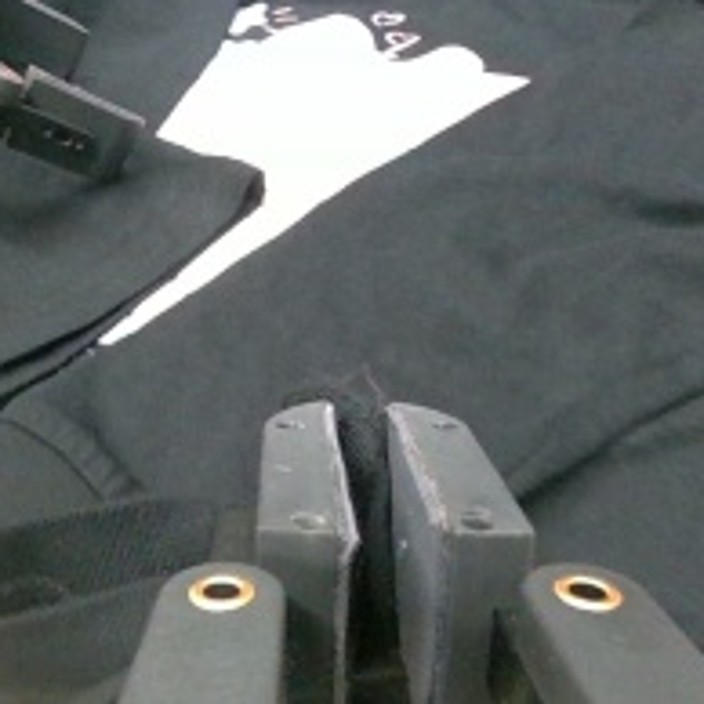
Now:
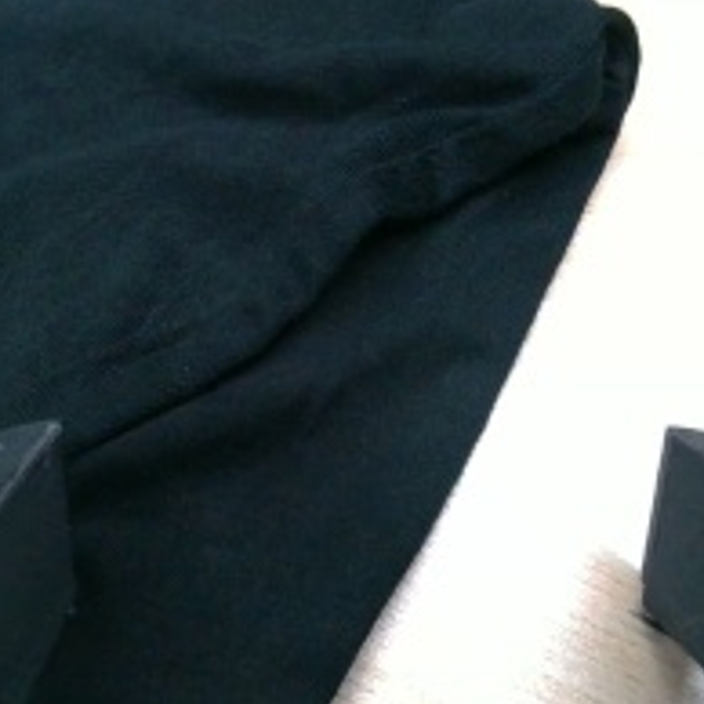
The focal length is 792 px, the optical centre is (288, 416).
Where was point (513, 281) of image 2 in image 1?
out of view
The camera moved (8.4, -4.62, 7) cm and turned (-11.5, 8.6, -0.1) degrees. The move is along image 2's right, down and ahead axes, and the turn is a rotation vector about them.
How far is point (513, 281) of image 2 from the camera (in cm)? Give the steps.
In image 1: out of view, so can't triangulate
Depth by eye ≈ 11.3 cm
